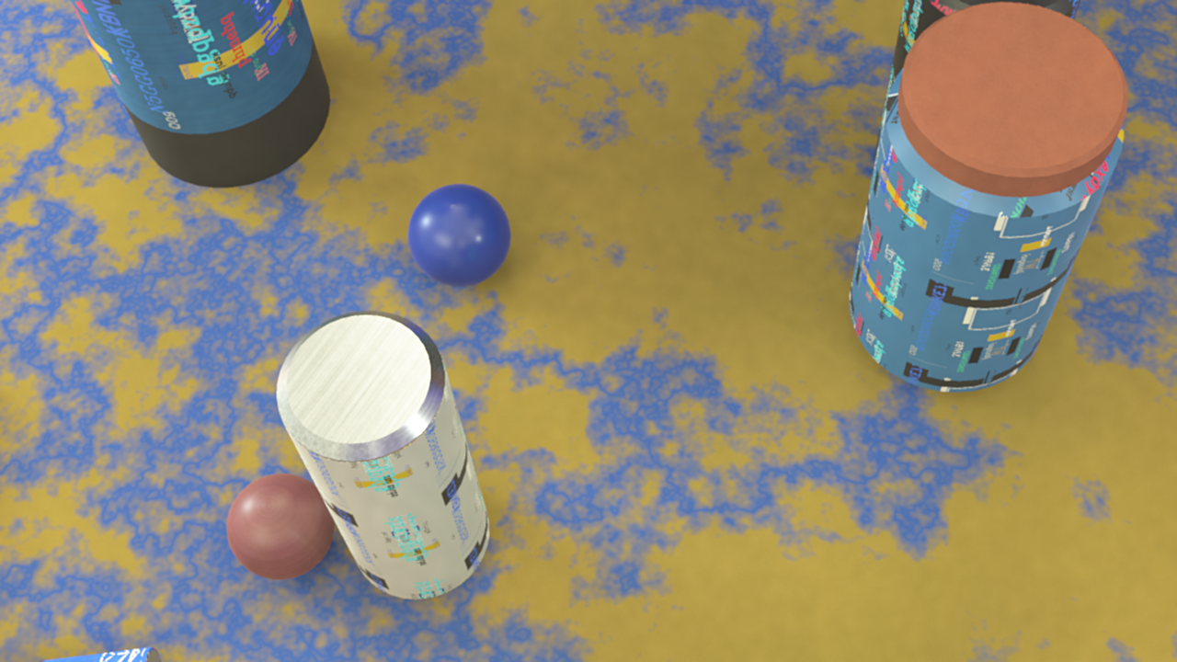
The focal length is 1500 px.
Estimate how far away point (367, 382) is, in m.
0.46
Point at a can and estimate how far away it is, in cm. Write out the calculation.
Location: (386, 450)
Edges: (319, 490), (459, 420)
Size in the image = √((459 − 319)² + (490 − 420)²) = 157 px
Actual size ≈ 5.1 cm
Depth = focal length × actual size / size in the image = 1500 × 5.1 / 157 = 48.7 cm
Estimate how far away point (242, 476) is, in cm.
59.9
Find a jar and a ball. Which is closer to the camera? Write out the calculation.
Jar: pixel (983, 191), depth ≈ 48.2 cm
Ball: pixel (279, 527), depth ≈ 54.6 cm
Depths: 48.2 < 54.6
Closer to the camera: jar
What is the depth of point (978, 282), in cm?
52.2
